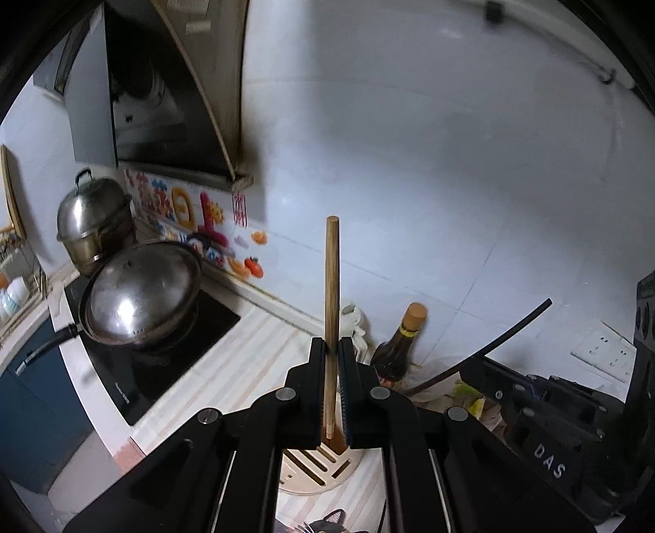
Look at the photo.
**Question:** what is distance between the spot at pixel (x=310, y=397) and the round chopstick holder at (x=315, y=468)
a. 21.2 centimetres
b. 224.4 centimetres
c. 46.6 centimetres
d. 102.3 centimetres
**Answer:** a. 21.2 centimetres

**Question:** How far off is the shiny wok lid at (x=141, y=291) from whoever took this picture?
a. 142.0 centimetres
b. 40.2 centimetres
c. 75.5 centimetres
**Answer:** b. 40.2 centimetres

**Question:** please estimate depth for the bench at (x=245, y=361)
a. 97.4 centimetres
b. 49.9 centimetres
c. 190.1 centimetres
d. 25.6 centimetres
**Answer:** b. 49.9 centimetres

**Question:** Under 8.6 centimetres from the camera, the light wooden chopstick at (x=331, y=287)?
a. No
b. Yes
**Answer:** a. No

**Question:** distance from camera to the round chopstick holder at (x=315, y=468)?
a. 21.2 centimetres
b. 38.2 centimetres
c. 11.7 centimetres
**Answer:** a. 21.2 centimetres

